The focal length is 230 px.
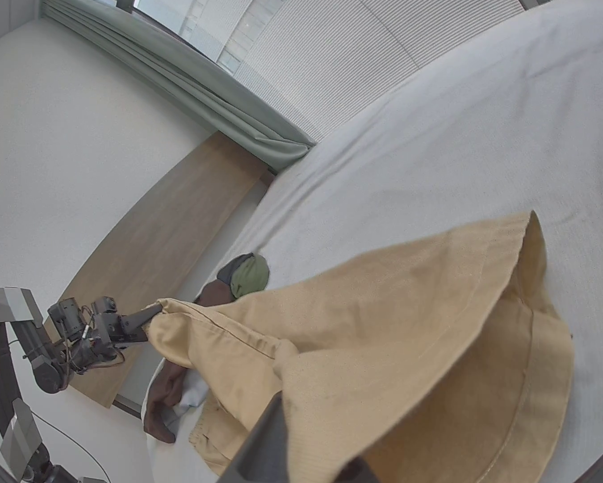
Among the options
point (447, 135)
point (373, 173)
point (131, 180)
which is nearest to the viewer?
point (447, 135)

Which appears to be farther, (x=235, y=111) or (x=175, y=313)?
(x=235, y=111)

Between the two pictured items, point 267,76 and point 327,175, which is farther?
point 267,76

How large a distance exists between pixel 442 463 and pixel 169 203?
121.5 cm

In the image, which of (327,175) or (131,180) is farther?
(131,180)

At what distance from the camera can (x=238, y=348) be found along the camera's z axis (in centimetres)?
20.7

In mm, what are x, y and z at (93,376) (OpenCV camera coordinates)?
(-784, 481, 582)

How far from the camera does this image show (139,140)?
105.5 cm

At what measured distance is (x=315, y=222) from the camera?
0.481 metres

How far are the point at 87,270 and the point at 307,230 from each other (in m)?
0.909

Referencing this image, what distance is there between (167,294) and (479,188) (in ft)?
3.407

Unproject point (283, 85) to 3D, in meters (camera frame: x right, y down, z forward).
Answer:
(-0.092, -0.861, 1.162)

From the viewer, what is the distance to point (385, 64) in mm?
909

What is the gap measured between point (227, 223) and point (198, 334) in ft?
3.421

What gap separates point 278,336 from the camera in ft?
0.688

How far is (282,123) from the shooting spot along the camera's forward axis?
120.0 centimetres

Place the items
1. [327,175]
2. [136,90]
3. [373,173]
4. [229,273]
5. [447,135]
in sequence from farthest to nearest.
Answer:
[136,90]
[327,175]
[229,273]
[373,173]
[447,135]

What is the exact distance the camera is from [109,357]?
293 millimetres

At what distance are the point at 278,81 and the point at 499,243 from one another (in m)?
1.380

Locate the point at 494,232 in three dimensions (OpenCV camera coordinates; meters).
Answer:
(0.135, -0.010, 0.134)

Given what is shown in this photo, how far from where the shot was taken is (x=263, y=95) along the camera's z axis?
1.230 m

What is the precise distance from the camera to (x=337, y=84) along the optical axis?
1065 millimetres

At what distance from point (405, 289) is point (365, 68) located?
119.8 cm
